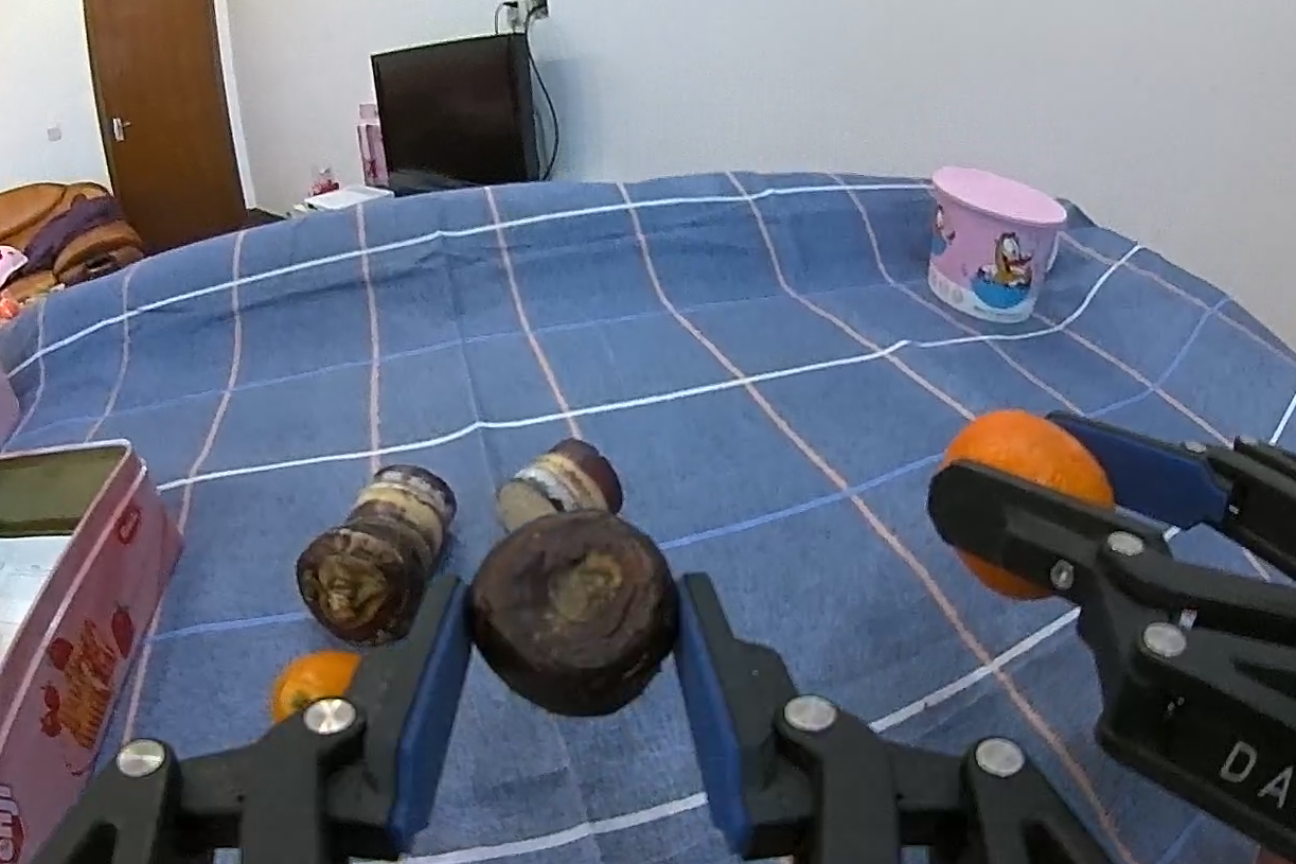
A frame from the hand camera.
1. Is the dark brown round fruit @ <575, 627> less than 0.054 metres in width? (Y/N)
Y.
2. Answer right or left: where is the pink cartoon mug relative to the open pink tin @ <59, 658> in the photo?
Right.
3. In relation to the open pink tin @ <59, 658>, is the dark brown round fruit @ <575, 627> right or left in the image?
Right.
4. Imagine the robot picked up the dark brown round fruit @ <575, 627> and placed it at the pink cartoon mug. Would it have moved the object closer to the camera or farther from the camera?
Farther.
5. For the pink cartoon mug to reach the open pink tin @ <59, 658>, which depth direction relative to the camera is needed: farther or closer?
Closer.
